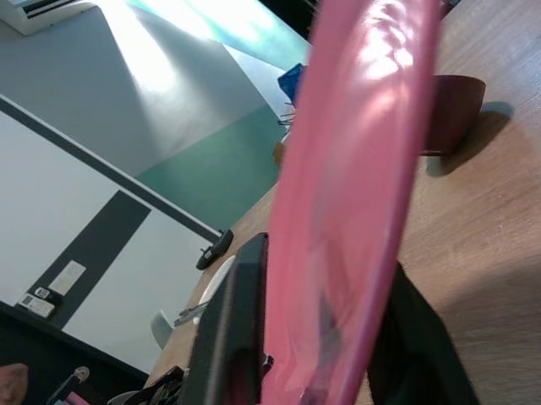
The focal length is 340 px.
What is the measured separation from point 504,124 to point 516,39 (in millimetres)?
123

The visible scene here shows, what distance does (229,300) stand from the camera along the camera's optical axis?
2.88 inches

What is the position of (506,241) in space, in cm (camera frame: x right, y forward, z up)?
(14.6, 21.0, -2.6)

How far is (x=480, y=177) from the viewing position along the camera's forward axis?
26.3 centimetres

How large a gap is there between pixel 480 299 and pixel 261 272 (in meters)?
0.182

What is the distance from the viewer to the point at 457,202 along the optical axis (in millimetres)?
271

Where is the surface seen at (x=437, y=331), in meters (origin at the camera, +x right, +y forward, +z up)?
(0.034, 0.070, -0.027)

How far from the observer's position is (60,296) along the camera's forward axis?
1357 millimetres

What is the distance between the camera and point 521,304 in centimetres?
18.1

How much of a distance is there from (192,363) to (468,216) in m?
0.247

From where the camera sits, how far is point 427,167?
340mm

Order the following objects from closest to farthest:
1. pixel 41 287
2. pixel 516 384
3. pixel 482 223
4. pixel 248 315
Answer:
pixel 248 315
pixel 516 384
pixel 482 223
pixel 41 287

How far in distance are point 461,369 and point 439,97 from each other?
0.872 ft

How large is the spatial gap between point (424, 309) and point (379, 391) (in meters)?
0.020

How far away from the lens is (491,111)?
0.300m

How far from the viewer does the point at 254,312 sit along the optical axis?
0.232 feet

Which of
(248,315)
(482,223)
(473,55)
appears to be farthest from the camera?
(473,55)

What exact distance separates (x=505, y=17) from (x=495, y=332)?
36.5 cm

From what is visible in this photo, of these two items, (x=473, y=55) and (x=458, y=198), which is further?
(x=473, y=55)

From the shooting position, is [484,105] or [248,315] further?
[484,105]

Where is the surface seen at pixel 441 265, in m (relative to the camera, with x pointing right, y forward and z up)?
(0.124, 0.248, -0.048)

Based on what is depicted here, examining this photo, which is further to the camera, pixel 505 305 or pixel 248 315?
pixel 505 305

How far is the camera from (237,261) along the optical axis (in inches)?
3.45
